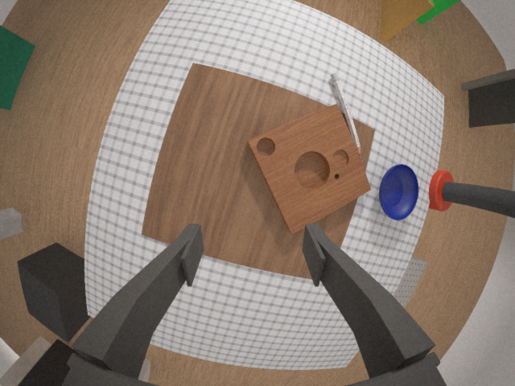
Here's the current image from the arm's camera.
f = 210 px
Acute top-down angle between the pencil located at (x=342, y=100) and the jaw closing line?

~72 degrees

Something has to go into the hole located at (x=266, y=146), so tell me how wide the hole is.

~2.5 centimetres

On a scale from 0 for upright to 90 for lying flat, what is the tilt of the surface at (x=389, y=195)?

~90 degrees

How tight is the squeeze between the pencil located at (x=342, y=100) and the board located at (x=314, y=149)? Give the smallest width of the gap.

~0.5 centimetres

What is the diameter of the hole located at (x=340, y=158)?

~2.8 centimetres

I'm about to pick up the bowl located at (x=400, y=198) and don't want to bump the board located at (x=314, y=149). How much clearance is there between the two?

~1.7 centimetres

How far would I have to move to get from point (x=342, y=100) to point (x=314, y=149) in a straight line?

~10.2 centimetres

